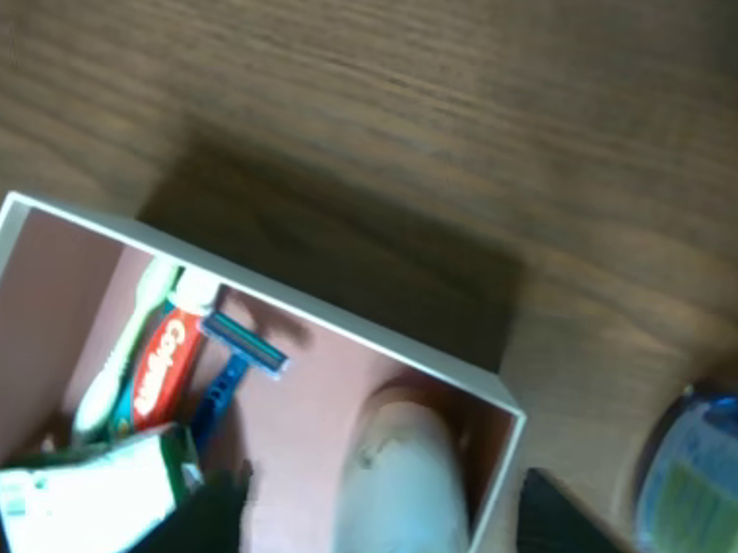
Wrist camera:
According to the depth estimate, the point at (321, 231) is 29.8 centimetres from the camera.
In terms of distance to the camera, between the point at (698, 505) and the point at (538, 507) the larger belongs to the point at (698, 505).
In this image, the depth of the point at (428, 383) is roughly 28.7 centimetres.
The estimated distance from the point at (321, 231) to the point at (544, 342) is 11.5 centimetres.
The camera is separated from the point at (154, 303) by 28.4 centimetres.
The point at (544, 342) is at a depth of 28.6 centimetres.
